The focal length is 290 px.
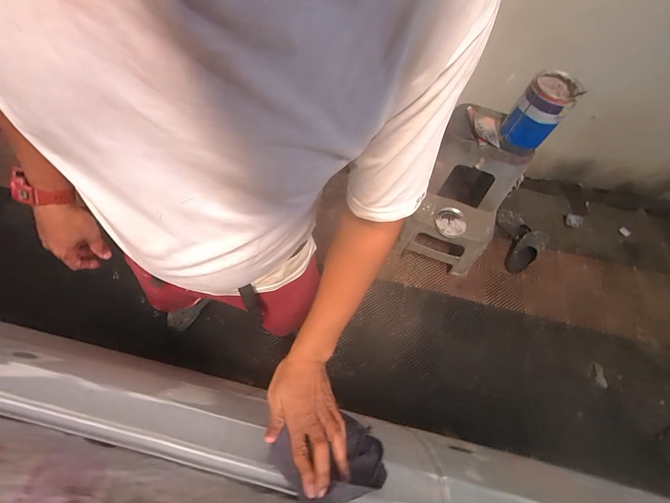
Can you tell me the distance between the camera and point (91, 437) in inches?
14.15

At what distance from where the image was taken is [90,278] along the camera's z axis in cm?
149.0

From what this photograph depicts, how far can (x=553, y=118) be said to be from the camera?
992 mm

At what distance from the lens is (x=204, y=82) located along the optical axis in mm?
187

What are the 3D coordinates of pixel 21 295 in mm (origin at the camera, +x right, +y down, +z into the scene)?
(-1501, 209, 1406)

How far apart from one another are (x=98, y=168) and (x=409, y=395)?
4.327 ft

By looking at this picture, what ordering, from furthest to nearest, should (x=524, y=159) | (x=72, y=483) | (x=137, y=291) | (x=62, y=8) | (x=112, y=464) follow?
(x=137, y=291)
(x=524, y=159)
(x=112, y=464)
(x=72, y=483)
(x=62, y=8)

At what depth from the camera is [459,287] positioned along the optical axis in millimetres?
1504

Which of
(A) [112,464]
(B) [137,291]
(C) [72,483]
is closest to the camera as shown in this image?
(C) [72,483]

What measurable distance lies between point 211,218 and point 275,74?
165 mm

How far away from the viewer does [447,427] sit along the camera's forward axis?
3.973 feet

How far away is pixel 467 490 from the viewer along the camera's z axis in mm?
443

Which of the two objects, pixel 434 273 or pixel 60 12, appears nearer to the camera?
pixel 60 12

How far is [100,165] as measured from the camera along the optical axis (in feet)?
0.789

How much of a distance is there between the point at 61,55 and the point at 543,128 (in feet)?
4.134

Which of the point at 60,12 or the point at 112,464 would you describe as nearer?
the point at 60,12

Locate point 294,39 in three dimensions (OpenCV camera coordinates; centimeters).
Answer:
(-2.5, -13.1, 18.2)

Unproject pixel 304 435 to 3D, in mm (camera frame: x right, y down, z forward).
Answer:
(-41, 251, 400)

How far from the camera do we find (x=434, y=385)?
1304mm

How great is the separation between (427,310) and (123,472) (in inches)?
52.17

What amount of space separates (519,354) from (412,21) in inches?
61.53

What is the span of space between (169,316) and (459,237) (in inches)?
52.70
